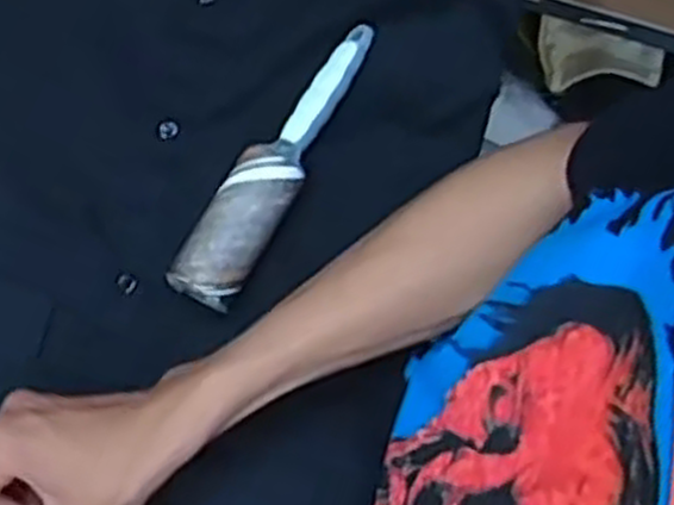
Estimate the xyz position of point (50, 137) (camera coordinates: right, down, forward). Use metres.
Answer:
(-0.200, -0.080, 0.649)

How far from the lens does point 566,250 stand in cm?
44.1

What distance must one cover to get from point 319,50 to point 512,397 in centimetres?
32.2

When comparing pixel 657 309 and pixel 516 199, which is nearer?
pixel 657 309

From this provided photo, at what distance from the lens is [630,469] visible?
1.151ft

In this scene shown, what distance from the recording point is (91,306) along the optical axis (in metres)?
0.623

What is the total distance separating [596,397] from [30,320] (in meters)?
0.377

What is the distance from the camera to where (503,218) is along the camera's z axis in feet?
1.617

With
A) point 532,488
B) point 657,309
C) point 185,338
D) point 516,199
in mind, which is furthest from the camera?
point 185,338

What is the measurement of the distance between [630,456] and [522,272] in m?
0.128

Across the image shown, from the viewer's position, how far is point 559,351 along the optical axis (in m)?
0.423

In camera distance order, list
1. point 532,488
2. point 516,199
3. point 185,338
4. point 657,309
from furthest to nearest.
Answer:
point 185,338 > point 516,199 > point 532,488 > point 657,309

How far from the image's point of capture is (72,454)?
51.3cm

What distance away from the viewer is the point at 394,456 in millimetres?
516

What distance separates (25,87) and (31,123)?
0.092 ft

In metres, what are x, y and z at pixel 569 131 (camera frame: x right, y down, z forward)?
(0.119, -0.062, 0.492)

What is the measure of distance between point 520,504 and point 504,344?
0.077 m

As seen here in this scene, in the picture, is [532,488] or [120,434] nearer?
[532,488]

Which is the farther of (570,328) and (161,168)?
(161,168)

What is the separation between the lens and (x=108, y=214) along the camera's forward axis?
2.102 ft

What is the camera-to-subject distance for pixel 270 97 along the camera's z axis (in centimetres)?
66.5

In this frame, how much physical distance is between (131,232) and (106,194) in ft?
0.108

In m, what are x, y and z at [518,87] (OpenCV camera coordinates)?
(0.306, -0.279, 1.608)
